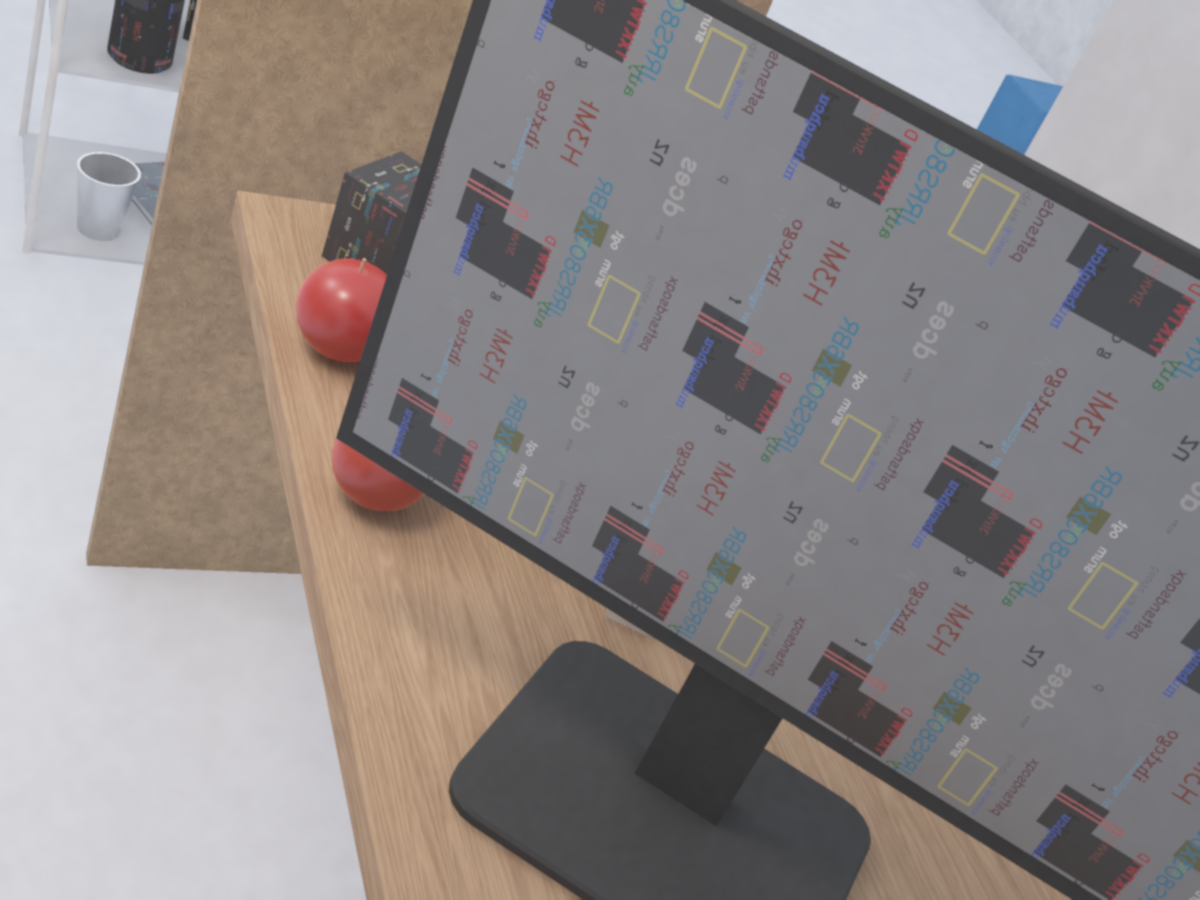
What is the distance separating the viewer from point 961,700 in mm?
769

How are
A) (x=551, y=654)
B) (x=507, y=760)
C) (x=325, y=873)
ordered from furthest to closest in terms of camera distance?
(x=325, y=873)
(x=551, y=654)
(x=507, y=760)

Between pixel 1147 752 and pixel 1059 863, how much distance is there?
0.086 m

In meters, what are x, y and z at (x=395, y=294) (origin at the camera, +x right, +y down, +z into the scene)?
(-0.106, -0.080, 0.811)

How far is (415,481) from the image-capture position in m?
0.861

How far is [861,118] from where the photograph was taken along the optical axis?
0.663 metres

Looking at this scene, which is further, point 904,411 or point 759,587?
point 759,587

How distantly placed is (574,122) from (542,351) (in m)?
0.121

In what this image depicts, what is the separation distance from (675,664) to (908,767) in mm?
226

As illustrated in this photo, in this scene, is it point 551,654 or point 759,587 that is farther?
point 551,654

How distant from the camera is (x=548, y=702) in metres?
0.919

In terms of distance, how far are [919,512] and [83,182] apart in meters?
1.785

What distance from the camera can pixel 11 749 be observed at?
159.1 cm

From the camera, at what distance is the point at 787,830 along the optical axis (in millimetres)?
905

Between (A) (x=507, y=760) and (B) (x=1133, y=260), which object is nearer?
(B) (x=1133, y=260)

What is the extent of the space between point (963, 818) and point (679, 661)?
24.7 cm

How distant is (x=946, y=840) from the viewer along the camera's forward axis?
37.71 inches

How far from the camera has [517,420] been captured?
2.664 feet

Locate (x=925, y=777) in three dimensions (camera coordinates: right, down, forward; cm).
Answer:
(16.6, 16.7, 79.8)

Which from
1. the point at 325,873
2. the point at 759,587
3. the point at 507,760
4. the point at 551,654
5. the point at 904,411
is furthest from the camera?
the point at 325,873

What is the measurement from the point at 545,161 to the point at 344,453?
30.7cm

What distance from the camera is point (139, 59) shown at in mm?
2102

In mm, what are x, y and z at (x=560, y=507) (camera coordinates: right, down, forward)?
(-21, 30, 825)
